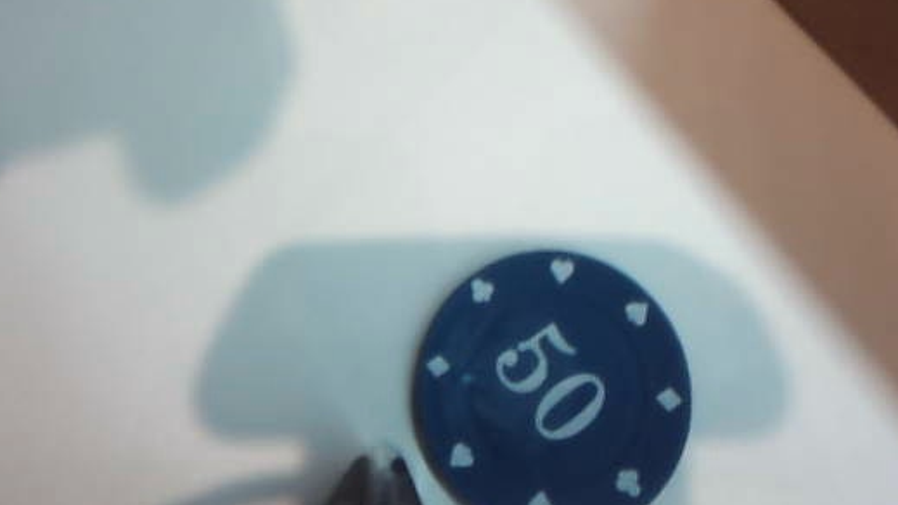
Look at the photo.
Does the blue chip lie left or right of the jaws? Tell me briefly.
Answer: Right for the blue chip.
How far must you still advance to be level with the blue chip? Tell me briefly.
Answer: Still 1.7 cm.
